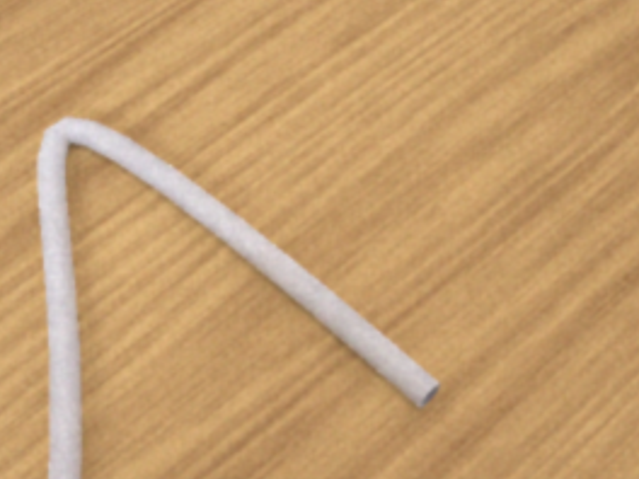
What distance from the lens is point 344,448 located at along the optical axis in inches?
7.87

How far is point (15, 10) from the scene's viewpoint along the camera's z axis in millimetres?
269

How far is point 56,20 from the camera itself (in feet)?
0.875

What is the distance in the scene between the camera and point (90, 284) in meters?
0.222

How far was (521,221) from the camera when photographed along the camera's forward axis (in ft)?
0.752

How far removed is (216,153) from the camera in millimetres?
241

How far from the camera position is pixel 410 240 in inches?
8.93

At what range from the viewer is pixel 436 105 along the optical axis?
248 mm
